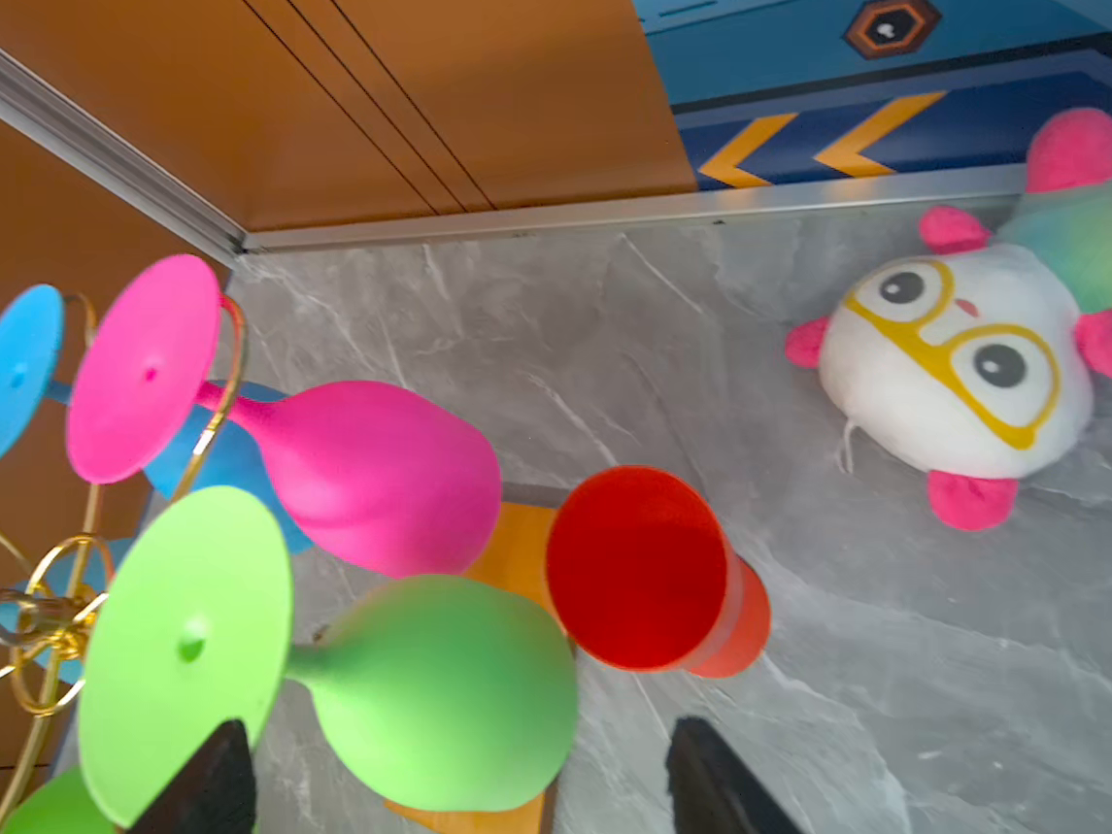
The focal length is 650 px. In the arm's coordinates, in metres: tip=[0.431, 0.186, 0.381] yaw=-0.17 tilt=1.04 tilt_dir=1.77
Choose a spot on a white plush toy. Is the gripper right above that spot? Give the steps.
White plush toy: pixel (964, 359)
Spot straight below the gripper: (784, 729)
Error right in the picture ≈ 0.126 m
Error up in the picture ≈ 0.154 m
Picture right, in the arm's axes = (cos(yaw), sin(yaw)) = (cos(-0.17), sin(-0.17)) = (0.986, -0.169)
Picture up, in the arm's axes = (-sin(yaw), cos(yaw)) = (0.169, 0.986)
Move = error right × picture right + error up × picture up = 0.126 × (0.986, -0.169) + 0.154 × (0.169, 0.986) = (0.150, 0.131) m
Goal = tip + move = (0.431, 0.186) + (0.150, 0.131) = (0.581, 0.317) m
Distance to move = √(0.150² + 0.131²) = 0.199 m
Lined up (within 0.02 m)? 0.199 ≥ 0.02, so no
